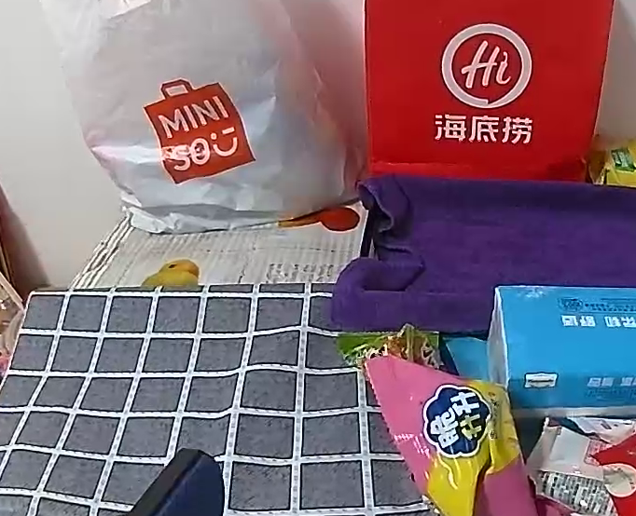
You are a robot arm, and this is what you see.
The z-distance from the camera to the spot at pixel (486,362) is 38.5 cm.
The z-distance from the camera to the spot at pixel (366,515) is 29.5 cm.
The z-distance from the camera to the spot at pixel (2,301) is 73.6 cm.
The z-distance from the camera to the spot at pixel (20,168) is 74.6 cm.
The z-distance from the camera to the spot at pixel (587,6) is 43.6 cm.
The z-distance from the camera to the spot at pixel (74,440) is 35.8 cm.
